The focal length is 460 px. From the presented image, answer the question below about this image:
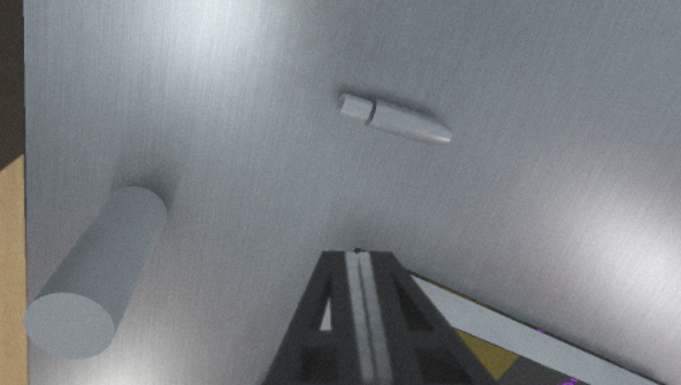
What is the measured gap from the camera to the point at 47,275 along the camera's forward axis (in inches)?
8.41

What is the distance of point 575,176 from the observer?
21.8 cm

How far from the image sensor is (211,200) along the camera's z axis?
0.668ft

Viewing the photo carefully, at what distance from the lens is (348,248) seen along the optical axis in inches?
8.83

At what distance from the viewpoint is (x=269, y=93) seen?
0.18 metres

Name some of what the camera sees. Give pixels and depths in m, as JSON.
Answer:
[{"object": "plug", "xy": [395, 120], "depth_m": 0.182}, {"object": "cylinder", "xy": [97, 277], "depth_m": 0.146}]

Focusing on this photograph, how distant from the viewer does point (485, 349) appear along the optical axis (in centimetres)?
21.9

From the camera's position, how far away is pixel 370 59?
181mm
